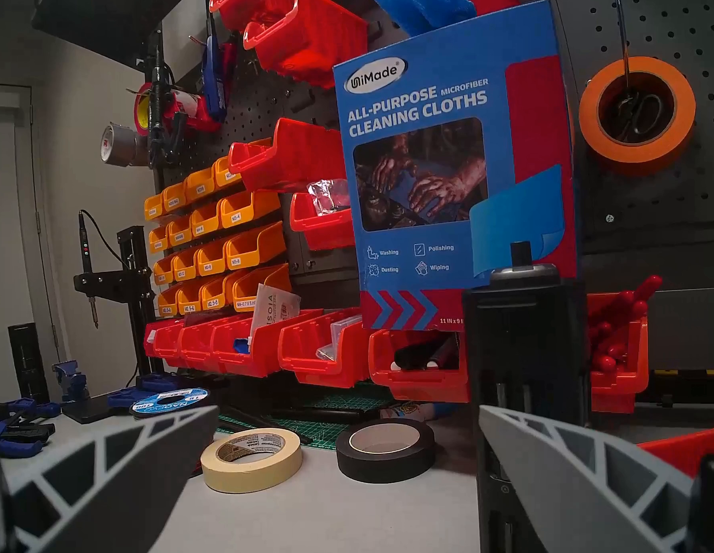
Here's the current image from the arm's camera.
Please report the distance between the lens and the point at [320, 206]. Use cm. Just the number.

48.6

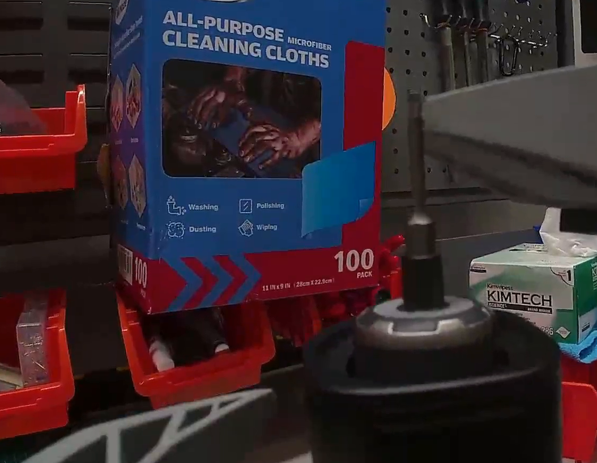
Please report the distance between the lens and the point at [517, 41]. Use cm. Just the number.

71.6

